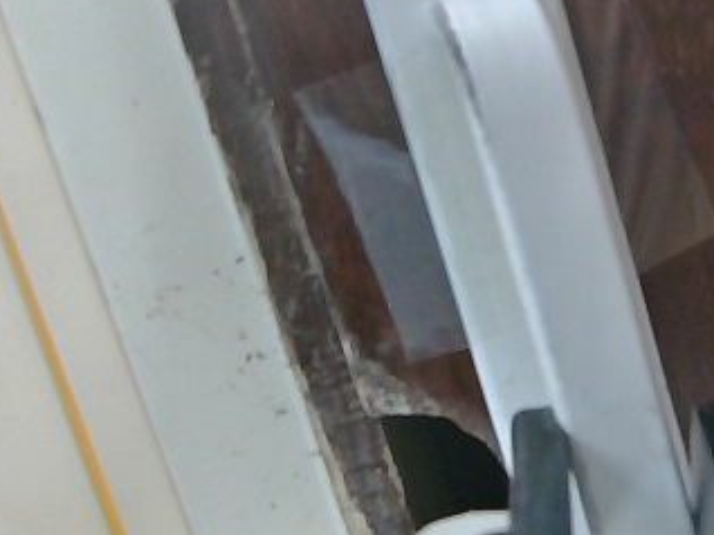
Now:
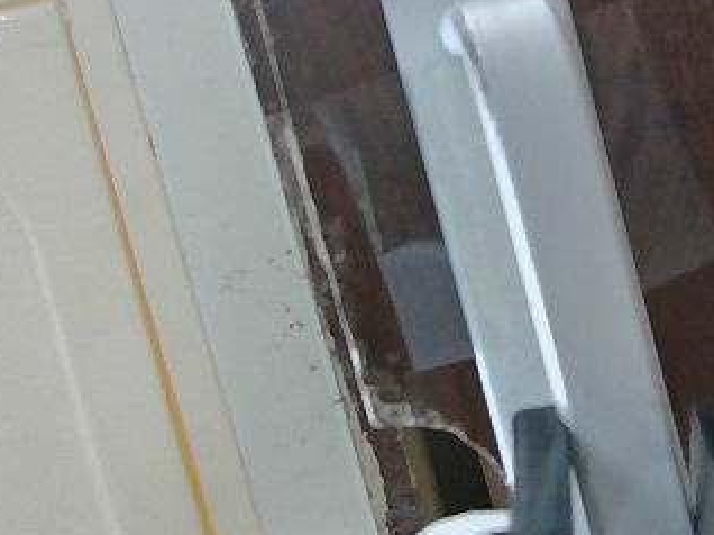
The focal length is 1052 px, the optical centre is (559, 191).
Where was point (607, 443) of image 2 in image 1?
moved
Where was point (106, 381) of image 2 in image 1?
[1, 439]
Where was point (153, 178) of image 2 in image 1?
[45, 166]
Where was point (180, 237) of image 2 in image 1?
[89, 244]
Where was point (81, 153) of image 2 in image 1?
out of view
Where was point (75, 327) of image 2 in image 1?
out of view
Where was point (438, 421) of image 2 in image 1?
moved
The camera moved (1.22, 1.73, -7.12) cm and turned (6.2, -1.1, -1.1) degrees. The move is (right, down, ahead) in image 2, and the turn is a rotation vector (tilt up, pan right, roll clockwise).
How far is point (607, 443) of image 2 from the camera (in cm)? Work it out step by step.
Match in image 1: it moved, so can't triangulate
Depth by eye ≈ 14.9 cm
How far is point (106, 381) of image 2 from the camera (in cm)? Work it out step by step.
Match in image 1: (1, 439)
Lens distortion: small
With the camera's turn undone = (1, 439) rotated by (-6.2, 1.1, 1.1) degrees = (4, 549)
Disparity in y = 549 - 381 = 168 px
Pixels from centre = 549 - 191 = 358 px
Depth = (focal length · move down - pixels from centre · move ahead) / disparity = (1052 · 1.73 - 358 · (-7.12)) / 168 = (1819.96 - (-2548.96)) / 168 = 4368.92 / 168 = 26.0 cm
